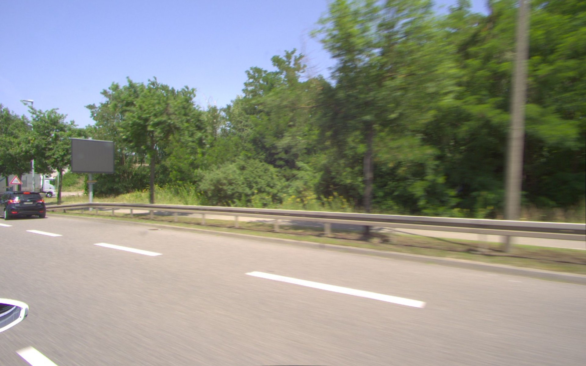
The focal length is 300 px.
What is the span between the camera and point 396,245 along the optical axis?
764 centimetres

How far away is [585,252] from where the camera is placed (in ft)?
21.4

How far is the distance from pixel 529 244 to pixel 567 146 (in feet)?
16.7

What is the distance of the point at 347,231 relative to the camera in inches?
385

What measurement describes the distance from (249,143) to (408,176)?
15.0m

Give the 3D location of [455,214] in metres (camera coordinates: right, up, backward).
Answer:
(6.06, -0.93, -11.21)

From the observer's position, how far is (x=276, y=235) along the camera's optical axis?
9559mm

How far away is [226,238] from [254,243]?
1.36 meters

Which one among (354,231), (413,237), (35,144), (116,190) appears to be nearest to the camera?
(413,237)

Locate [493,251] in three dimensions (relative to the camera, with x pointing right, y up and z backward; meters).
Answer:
(4.47, -1.35, -6.69)

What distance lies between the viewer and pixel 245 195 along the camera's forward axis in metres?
19.2

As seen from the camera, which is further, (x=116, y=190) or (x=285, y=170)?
(x=116, y=190)

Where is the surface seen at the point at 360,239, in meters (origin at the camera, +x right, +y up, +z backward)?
(1.86, -1.36, -8.29)

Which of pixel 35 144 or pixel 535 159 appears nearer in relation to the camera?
pixel 535 159

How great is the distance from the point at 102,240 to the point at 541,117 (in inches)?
561

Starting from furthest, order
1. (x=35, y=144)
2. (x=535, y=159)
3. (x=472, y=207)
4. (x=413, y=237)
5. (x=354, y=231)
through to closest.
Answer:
(x=35, y=144) > (x=535, y=159) > (x=472, y=207) > (x=354, y=231) > (x=413, y=237)

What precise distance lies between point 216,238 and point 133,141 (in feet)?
31.6

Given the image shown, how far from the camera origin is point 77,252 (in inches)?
297

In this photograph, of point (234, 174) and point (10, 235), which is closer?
point (10, 235)

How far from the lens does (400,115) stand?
27.7ft

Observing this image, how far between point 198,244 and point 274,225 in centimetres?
370

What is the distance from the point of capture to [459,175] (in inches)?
492

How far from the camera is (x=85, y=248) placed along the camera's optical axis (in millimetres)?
8117
